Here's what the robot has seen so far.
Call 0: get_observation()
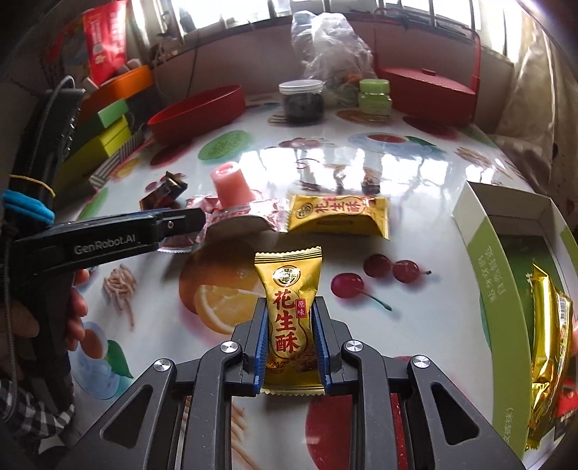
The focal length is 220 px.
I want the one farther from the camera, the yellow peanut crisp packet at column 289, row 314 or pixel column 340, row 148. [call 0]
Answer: pixel column 340, row 148
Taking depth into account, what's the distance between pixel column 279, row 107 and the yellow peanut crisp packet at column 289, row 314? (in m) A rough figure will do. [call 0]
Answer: 0.41m
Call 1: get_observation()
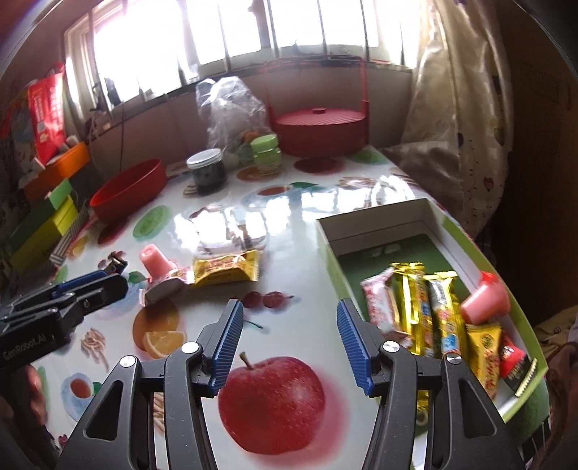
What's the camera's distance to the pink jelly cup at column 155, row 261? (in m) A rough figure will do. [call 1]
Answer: 0.22m
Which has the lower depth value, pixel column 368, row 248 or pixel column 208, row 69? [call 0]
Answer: pixel column 368, row 248
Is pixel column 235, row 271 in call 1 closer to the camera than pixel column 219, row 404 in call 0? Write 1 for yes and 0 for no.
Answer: 0
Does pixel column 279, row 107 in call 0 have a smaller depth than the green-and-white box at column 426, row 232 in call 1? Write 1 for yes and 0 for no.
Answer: 0
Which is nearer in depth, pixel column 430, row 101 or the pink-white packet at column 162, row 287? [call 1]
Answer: the pink-white packet at column 162, row 287
